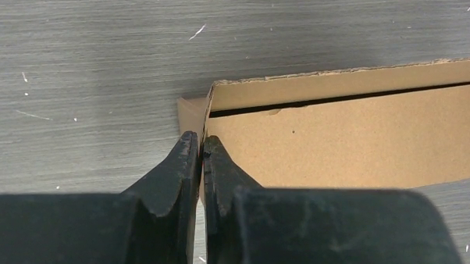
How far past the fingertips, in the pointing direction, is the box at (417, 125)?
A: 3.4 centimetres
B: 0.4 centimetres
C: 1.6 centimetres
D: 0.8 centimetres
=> A
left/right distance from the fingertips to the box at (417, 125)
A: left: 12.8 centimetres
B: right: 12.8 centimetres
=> B
